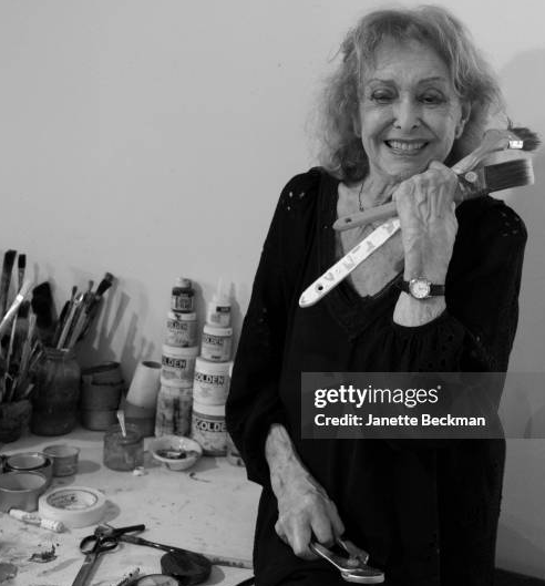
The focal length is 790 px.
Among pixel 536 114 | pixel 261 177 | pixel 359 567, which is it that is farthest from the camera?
pixel 261 177

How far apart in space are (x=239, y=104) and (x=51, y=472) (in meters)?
0.68

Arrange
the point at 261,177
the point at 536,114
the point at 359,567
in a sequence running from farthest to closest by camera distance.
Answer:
the point at 261,177 → the point at 536,114 → the point at 359,567

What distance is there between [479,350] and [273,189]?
1.92 ft

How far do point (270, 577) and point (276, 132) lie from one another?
2.37 feet

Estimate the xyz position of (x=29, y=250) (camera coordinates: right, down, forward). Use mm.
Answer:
(-494, -86, 1595)

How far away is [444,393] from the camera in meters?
0.88

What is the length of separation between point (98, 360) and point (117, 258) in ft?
0.70

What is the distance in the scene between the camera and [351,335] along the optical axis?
3.08ft

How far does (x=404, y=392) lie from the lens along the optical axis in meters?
0.87

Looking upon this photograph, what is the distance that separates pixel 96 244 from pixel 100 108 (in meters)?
0.26

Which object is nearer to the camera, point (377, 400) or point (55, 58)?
point (377, 400)

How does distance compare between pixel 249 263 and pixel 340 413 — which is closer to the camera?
pixel 340 413

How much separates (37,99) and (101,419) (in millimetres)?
634

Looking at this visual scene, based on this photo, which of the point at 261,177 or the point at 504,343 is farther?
the point at 261,177

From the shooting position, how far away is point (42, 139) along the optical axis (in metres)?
1.54

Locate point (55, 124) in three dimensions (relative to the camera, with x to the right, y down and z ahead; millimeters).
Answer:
(-421, -327, 1526)

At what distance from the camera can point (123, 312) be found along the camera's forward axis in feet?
4.99

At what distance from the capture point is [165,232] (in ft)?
4.76

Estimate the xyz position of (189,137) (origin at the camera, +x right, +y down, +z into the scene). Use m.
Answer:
(-0.15, -0.28, 1.40)

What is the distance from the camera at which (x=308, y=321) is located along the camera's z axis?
0.99 meters

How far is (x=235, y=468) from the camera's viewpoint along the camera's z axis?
134 centimetres

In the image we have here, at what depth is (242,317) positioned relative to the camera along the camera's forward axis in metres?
1.40
